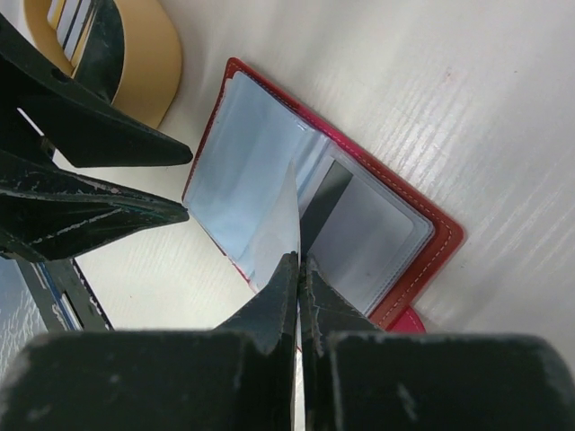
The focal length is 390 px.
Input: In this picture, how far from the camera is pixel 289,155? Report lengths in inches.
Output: 7.7 in
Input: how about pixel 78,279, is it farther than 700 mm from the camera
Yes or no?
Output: no
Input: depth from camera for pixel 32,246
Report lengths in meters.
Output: 0.203 m
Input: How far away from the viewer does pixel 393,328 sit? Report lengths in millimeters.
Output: 171 mm
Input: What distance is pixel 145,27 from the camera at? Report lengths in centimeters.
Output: 23.6 cm
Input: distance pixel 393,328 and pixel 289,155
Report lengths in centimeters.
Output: 9.6 cm
